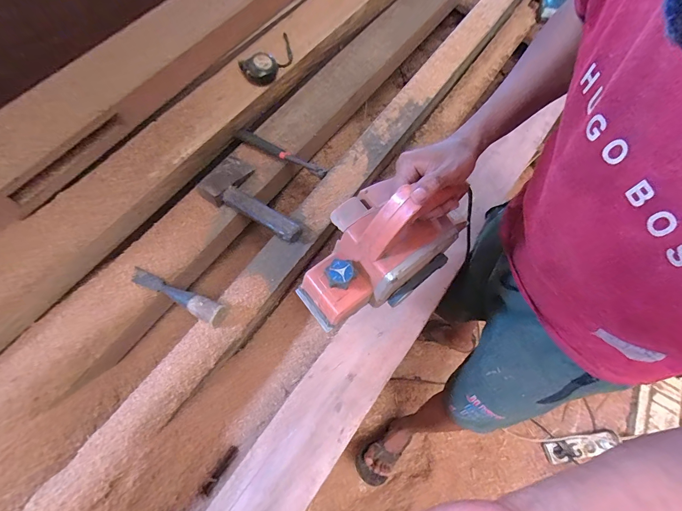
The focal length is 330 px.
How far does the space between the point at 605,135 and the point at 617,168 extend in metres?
0.024

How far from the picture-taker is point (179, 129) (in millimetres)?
662

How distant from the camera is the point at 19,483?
54.3 cm

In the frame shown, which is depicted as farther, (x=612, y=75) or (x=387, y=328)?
(x=387, y=328)

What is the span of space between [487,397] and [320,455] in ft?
1.084

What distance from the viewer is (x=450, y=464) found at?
113.8 centimetres

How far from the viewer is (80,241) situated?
1.867 feet

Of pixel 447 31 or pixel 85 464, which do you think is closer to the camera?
pixel 85 464

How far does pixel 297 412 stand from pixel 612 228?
515 millimetres

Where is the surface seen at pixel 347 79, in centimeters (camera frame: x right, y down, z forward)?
(1.6, -45.4, 85.1)

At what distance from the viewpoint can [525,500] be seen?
19.1 cm

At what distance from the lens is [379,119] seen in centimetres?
76.9

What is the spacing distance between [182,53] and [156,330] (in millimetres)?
551

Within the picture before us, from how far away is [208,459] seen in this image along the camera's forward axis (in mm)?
596

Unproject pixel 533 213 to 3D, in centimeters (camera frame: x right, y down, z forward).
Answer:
(21.4, -4.7, 36.7)

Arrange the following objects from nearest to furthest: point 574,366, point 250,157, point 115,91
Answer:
point 574,366, point 115,91, point 250,157

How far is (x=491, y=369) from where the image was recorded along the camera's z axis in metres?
0.611

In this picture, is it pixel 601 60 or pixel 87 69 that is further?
pixel 87 69

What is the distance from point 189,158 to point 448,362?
114.0cm

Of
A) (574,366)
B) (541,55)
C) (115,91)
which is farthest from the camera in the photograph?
(115,91)

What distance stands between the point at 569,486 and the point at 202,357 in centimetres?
51.8

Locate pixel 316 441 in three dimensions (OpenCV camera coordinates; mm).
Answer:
(-41, 310, 550)

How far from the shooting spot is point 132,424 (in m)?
0.511
